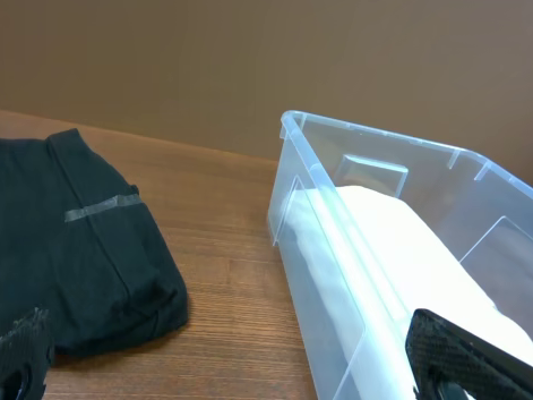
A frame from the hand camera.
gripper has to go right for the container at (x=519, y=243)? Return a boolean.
true
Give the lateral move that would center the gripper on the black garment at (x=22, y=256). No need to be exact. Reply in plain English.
Close to 6 inches left.
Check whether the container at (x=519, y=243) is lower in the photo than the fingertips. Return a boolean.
False.
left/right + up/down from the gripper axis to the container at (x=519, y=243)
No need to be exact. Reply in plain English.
The gripper should go 12 inches right and 6 inches down.
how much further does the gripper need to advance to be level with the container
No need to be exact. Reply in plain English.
10 inches forward.
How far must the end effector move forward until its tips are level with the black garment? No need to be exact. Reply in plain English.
Looks like 6 inches.
